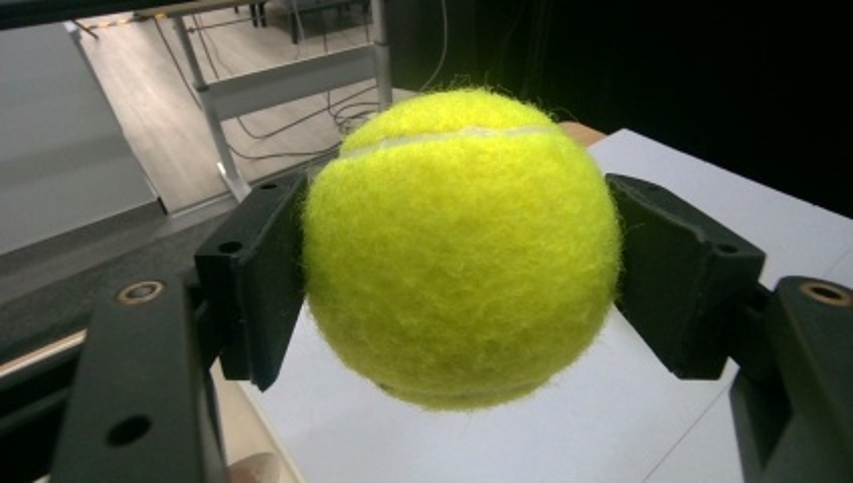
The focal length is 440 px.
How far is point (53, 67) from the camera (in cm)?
127.7
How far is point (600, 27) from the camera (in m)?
1.360
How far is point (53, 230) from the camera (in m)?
1.473
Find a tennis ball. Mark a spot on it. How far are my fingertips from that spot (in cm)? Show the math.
Where the fingertips would meet: at (445, 222), depth ≈ 10.8 cm
Tennis ball: at (459, 224), depth ≈ 7.8 cm
Forward = object depth - fingertip depth = 7.8 - 10.8 = -3.0 cm
Right of the fingertips ≈ 0.1 cm
Down from the fingertips ≈ 0.2 cm
Total distance = √(forward² + right² + down²) = √((-3.0)² + 0.1² + 0.2²) = 3.0 cm
